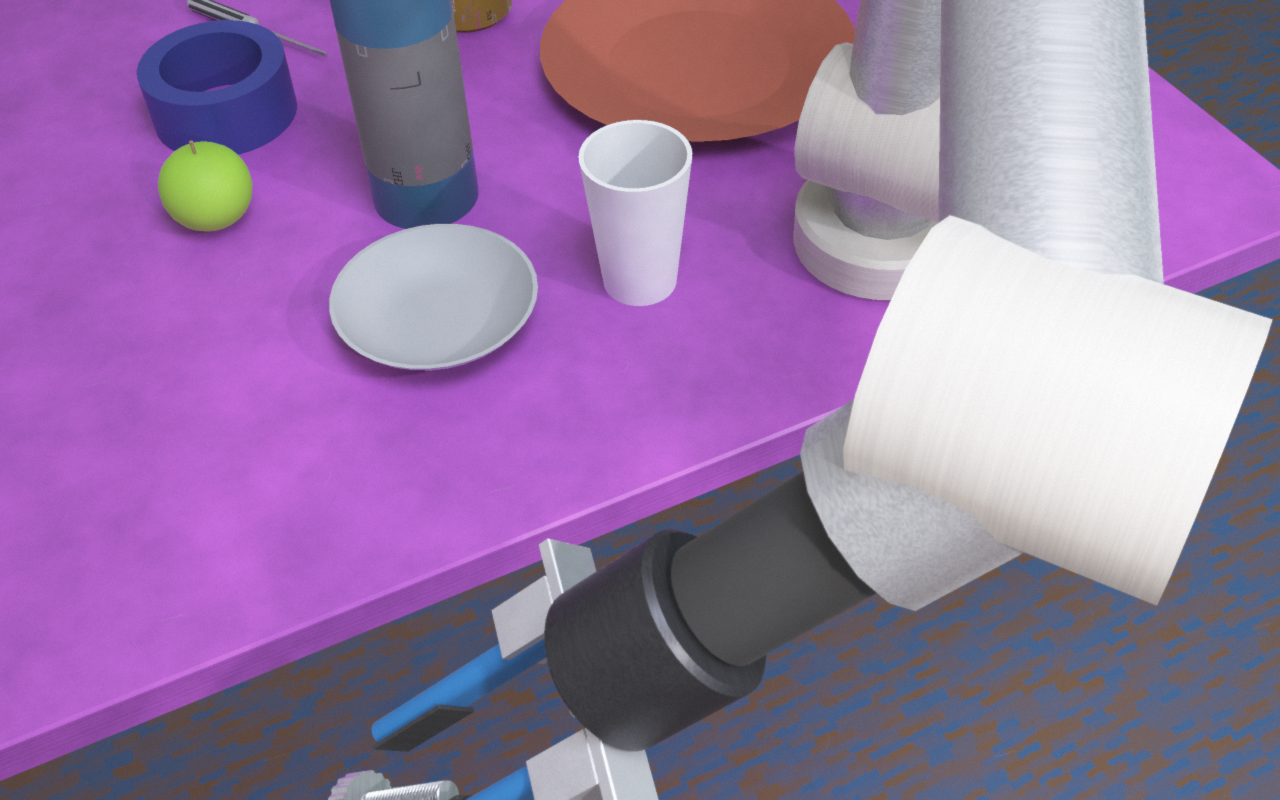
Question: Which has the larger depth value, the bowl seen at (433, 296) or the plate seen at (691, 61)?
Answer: the plate

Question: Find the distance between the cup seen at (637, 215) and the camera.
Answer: 0.871 m

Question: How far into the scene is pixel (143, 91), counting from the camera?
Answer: 1.041 m

